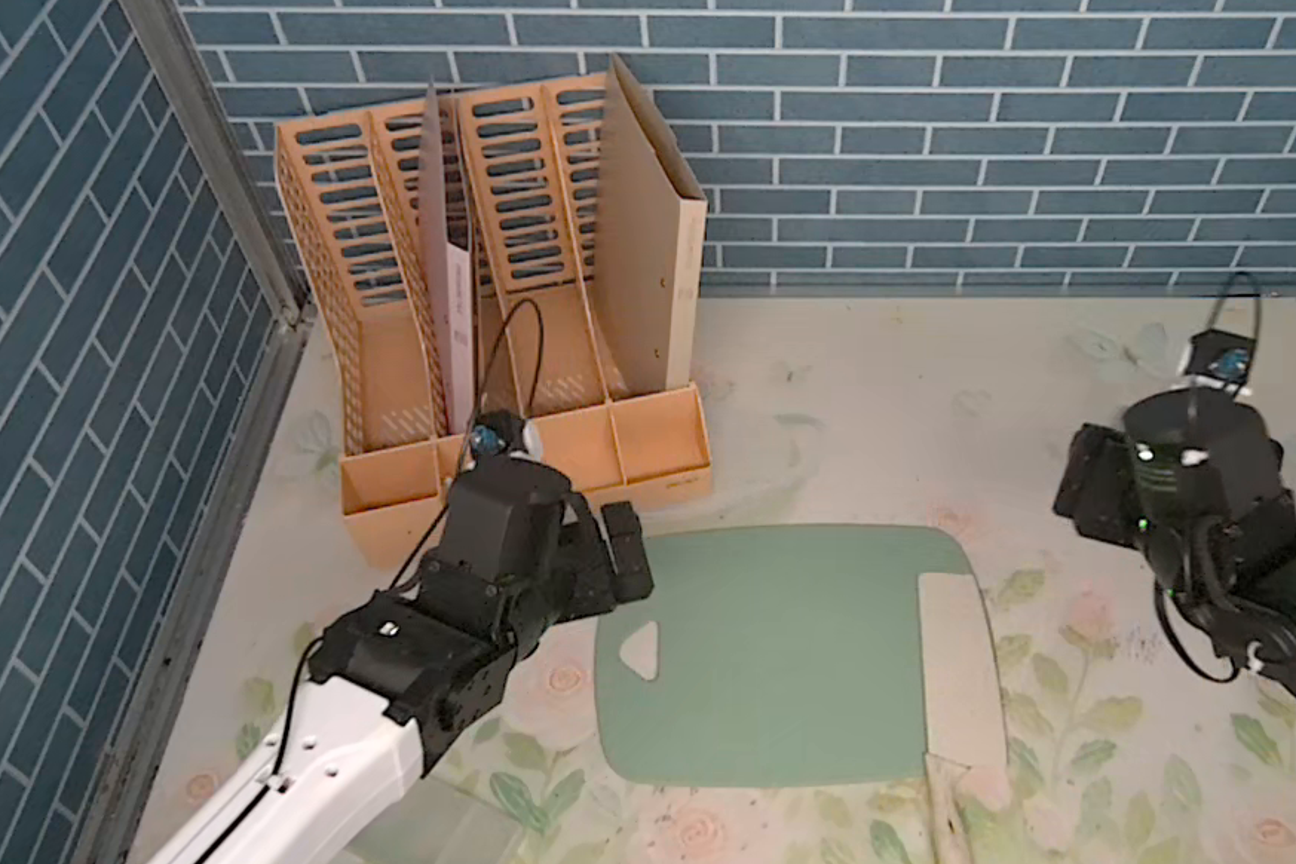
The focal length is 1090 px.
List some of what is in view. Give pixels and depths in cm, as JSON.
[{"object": "white papers in organizer", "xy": [450, 269], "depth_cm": 86.1}]
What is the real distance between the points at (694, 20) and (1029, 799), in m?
0.735
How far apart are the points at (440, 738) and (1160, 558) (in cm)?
39.9
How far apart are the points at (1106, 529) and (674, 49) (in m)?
0.611
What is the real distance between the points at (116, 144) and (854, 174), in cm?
68.6
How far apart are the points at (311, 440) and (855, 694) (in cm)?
60.0
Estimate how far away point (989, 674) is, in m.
0.936
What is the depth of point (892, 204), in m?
1.176
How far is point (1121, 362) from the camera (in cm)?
118.3
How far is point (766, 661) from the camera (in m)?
0.946
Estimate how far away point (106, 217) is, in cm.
93.8
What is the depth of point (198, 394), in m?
1.088
